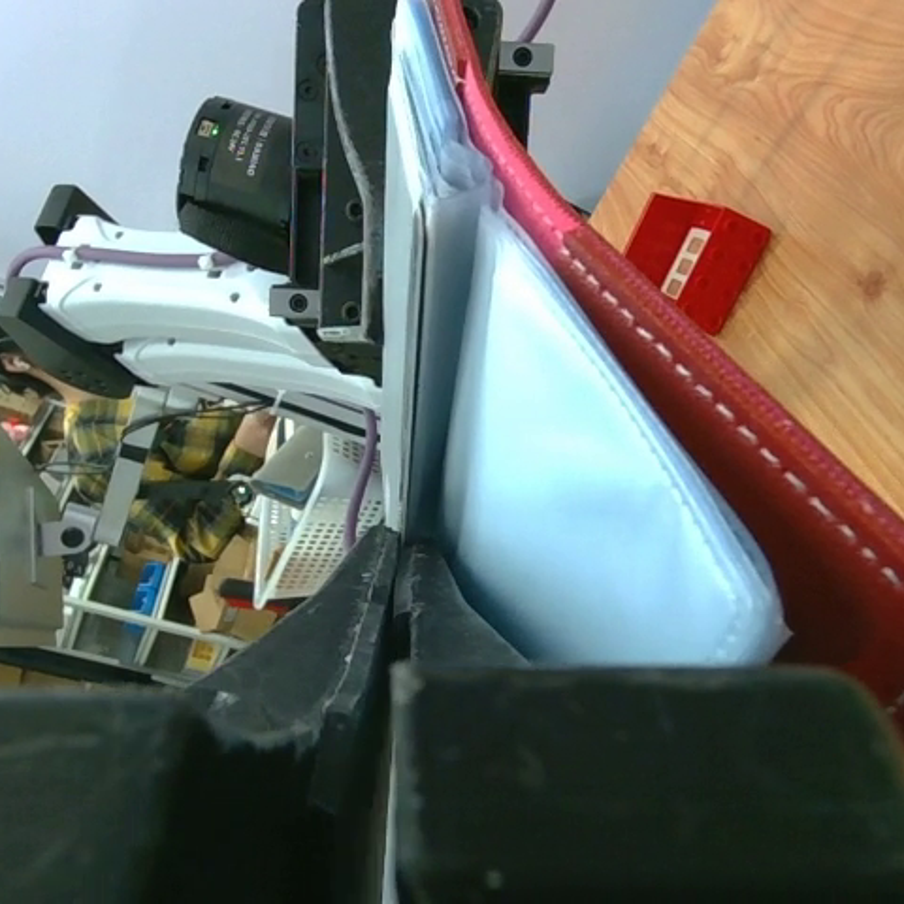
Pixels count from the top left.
Looking at the image, how far left or right of the fingertips is the card holder at (891,620) in millimeters? Return JSON. Positive means left.
=> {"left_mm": -46}
